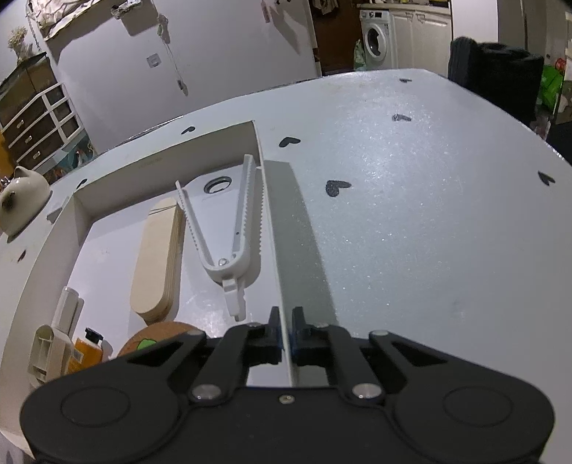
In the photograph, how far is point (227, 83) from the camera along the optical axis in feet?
3.401

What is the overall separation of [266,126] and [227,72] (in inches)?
33.64

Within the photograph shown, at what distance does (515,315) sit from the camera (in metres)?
0.128

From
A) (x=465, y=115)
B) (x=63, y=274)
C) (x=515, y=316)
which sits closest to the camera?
(x=515, y=316)

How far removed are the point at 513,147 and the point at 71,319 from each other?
21.26 inches

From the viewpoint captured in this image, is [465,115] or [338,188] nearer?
[338,188]

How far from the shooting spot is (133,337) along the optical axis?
16.7cm

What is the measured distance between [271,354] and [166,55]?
1.230m

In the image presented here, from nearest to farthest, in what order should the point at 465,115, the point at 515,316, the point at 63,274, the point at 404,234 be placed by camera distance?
1. the point at 515,316
2. the point at 404,234
3. the point at 63,274
4. the point at 465,115

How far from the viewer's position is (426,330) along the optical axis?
5.61 inches

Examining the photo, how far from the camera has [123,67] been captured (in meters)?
0.868

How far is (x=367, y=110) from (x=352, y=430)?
0.394m

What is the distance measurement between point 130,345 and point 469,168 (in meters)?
0.345

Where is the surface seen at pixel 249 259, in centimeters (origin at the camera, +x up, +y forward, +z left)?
(-2.1, 20.2, 2.7)

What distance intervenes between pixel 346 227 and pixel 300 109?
0.263m

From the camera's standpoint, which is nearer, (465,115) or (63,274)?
(63,274)

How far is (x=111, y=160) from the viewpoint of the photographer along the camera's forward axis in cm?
46.1

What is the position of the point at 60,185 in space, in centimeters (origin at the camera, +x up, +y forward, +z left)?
(12.1, 48.5, 54.5)

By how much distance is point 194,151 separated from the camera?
0.943ft

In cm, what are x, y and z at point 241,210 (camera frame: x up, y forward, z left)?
(1.8, 23.3, 3.8)

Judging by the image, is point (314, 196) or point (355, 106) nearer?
point (314, 196)

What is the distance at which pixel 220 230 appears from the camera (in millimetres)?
231

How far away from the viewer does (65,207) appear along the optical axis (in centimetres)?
26.9
